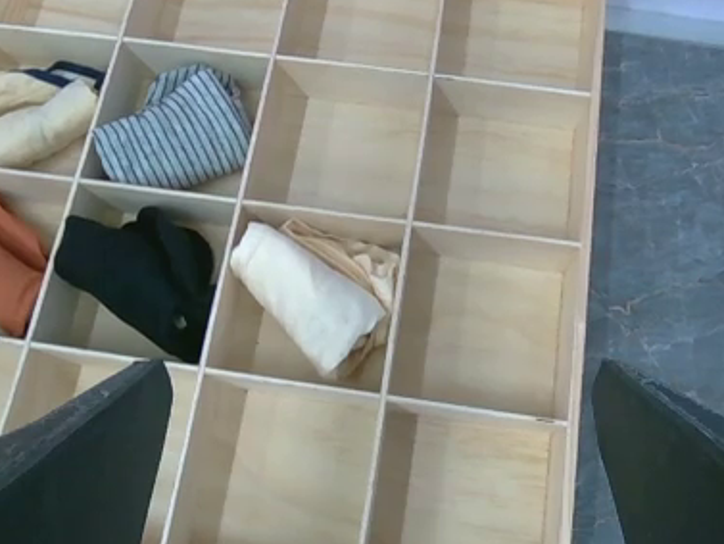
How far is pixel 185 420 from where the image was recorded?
479mm

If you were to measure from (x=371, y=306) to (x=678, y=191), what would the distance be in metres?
0.243

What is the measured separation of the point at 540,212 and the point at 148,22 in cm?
32.0

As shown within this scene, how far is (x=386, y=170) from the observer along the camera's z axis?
1.753 feet

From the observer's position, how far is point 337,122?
0.548m

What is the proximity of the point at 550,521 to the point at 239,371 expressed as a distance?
0.203 m

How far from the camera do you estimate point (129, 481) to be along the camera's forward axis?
0.126m

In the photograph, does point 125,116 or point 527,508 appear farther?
point 125,116

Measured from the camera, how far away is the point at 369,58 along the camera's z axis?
56.4cm

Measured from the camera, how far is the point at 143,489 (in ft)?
0.437

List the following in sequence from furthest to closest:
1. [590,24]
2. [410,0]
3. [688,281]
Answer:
[410,0] → [590,24] → [688,281]

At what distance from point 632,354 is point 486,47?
0.818 ft

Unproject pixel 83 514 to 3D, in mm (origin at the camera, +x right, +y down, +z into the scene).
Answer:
(-39, 34, 108)

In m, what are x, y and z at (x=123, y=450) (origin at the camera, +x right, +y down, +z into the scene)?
(-0.039, 0.029, 0.124)

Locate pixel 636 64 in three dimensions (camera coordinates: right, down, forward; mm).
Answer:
(208, -157, 559)

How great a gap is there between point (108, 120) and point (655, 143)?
0.387 meters

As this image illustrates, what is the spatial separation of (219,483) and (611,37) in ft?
1.412

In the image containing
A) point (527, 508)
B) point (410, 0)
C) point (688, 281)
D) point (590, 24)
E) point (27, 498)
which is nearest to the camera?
point (27, 498)

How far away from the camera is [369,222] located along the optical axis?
1.565ft

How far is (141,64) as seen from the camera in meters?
0.542

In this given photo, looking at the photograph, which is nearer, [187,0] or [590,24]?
[590,24]

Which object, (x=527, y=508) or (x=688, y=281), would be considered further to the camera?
(x=688, y=281)

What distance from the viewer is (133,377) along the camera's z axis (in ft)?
0.432
